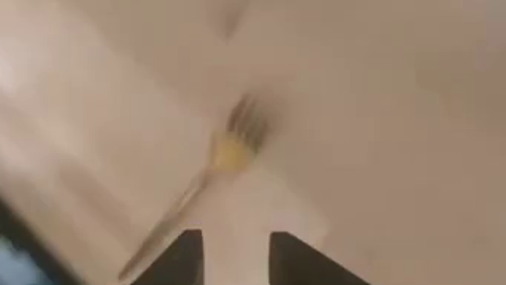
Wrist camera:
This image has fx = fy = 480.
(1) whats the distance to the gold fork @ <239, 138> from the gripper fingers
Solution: Around 150 millimetres.
